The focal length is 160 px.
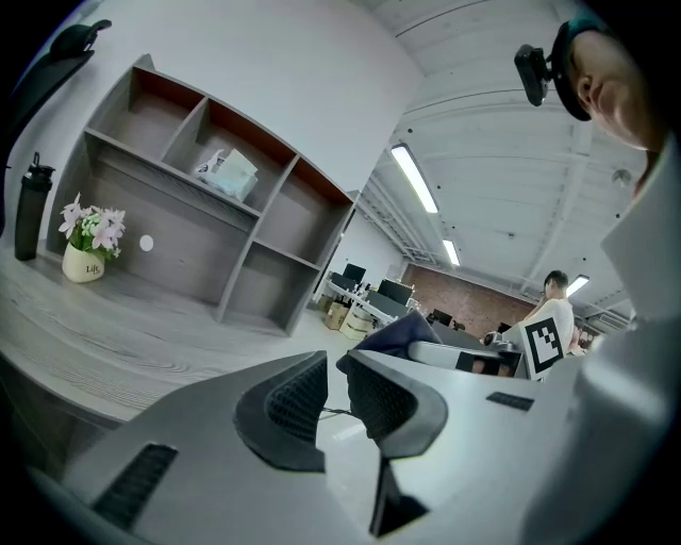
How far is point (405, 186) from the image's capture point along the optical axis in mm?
2440

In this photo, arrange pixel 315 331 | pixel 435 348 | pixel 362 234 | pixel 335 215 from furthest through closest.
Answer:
pixel 362 234 > pixel 315 331 > pixel 335 215 > pixel 435 348

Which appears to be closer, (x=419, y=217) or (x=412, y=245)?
(x=419, y=217)

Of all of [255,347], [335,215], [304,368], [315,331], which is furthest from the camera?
[315,331]

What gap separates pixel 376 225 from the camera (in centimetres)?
429.7

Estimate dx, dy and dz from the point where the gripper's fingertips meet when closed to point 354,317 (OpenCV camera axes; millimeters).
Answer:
(331, 803, 2865)

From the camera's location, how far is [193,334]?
0.972ft

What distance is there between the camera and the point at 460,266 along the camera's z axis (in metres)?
4.147

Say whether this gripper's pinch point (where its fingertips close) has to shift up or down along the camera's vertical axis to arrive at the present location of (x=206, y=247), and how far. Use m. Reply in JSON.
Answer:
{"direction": "up", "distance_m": 0.135}

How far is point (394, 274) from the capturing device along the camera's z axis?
17.033 feet

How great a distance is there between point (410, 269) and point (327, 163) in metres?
5.563

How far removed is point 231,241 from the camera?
18.52 inches

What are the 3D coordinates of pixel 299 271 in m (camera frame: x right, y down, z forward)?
(-0.153, -0.003, 0.645)

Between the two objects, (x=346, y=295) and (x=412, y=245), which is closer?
(x=346, y=295)

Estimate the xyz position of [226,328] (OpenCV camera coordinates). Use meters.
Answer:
(-0.323, 0.162, 0.400)

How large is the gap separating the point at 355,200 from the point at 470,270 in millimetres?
5254

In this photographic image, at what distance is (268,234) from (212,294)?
29.2 cm

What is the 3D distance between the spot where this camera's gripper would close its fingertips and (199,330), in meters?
0.428

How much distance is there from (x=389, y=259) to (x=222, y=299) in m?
5.018

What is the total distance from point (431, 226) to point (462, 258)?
1.681 meters

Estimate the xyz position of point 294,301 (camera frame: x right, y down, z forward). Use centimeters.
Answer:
(-16.9, 11.5, 61.7)

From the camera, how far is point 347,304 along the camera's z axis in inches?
129.86

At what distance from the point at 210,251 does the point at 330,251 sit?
0.406 metres

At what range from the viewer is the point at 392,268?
507.7 centimetres

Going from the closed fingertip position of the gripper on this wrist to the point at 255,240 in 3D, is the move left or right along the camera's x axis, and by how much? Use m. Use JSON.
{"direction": "left", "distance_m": 0.229}

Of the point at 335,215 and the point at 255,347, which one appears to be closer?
the point at 255,347

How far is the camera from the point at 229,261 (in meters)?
0.484
